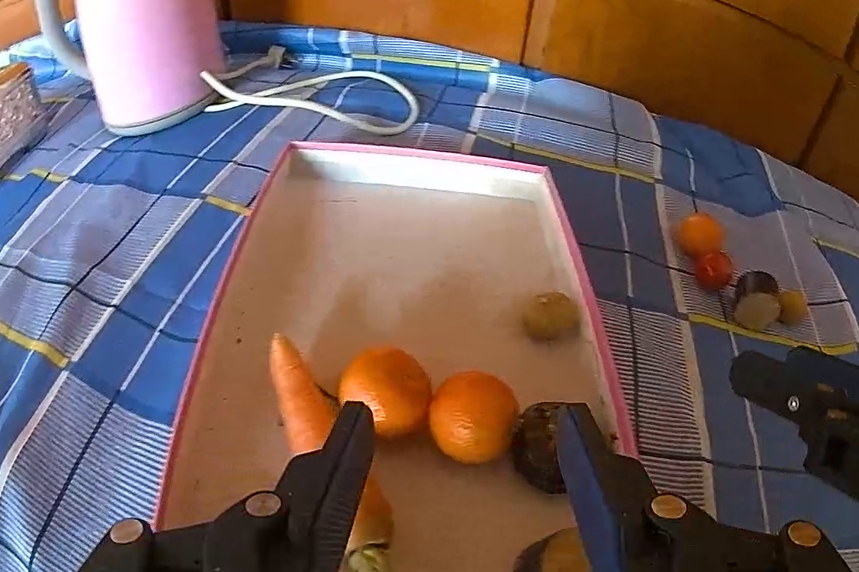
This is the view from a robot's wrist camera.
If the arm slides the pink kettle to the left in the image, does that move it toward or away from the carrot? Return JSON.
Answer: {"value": "away from"}
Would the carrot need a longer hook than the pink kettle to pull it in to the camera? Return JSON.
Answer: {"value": "no"}
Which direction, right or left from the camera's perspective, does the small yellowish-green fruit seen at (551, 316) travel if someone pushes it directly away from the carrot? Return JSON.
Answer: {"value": "right"}
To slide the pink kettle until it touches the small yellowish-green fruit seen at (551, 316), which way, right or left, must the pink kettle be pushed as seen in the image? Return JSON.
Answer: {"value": "right"}
